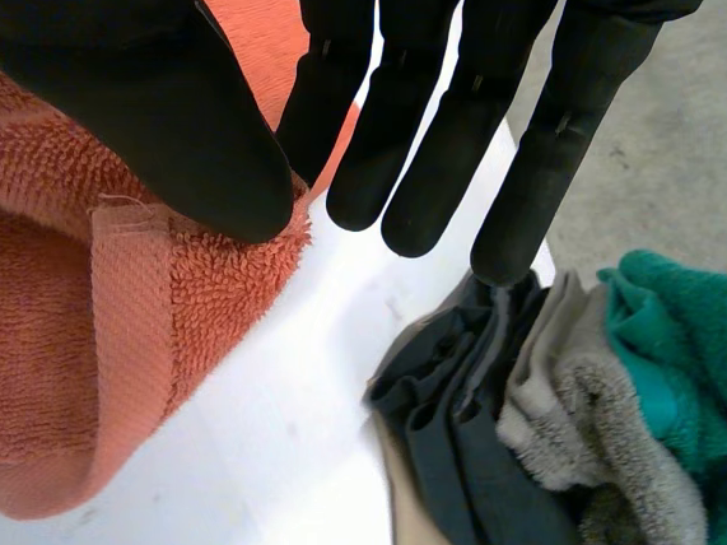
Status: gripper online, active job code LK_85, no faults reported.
Prompt: Please tell me the depth of the grey cloth located at <568, 414> as seen from the camera. Tell me briefly.
Response: 26 centimetres or so.

Prompt: If you stretched a string from the dark cloth located at <453, 414> straight to the grey cloth located at <568, 414>, how long would it be? Tell me briefly.
Response: ~6 centimetres

Prompt: I'd like the distance from the camera to the dark cloth located at <453, 414>. Tell me briefly.
Response: Its depth is about 25 centimetres.

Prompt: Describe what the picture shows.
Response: A black hand with its fingers extended is over a white surface, with an orange terry towel on the left and several folded cloths at the lower right.

Prompt: Find the depth of pixel <467, 474>. Tell me briefly.
Response: Maybe 25 centimetres.

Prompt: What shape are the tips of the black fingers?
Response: The fingertips are rounded.

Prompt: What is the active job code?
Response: LK_85

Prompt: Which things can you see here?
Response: There is a black robotic hand, an orange towel, a white surface, and a bunch of folded cloths in dark, grey, green and beige.

